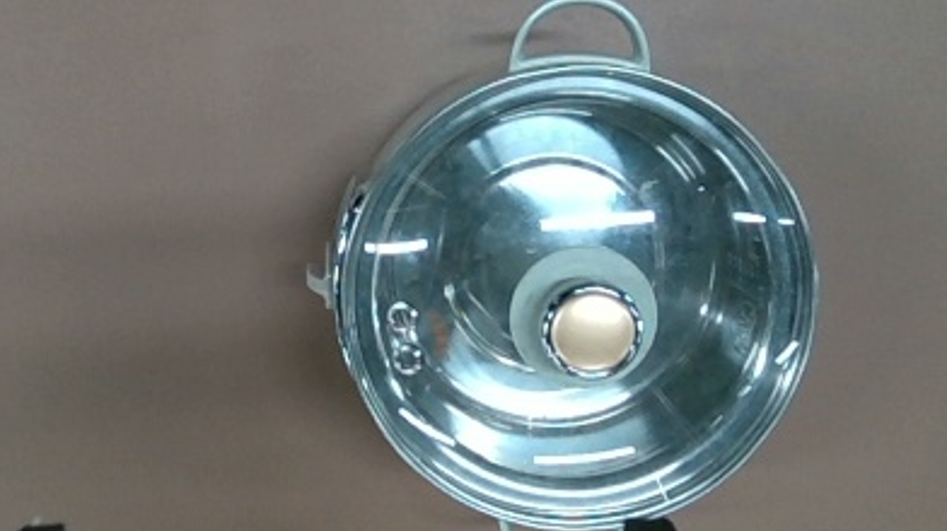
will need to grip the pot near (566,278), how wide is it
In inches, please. 9.4 inches
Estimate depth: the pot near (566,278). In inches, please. 17.1 inches
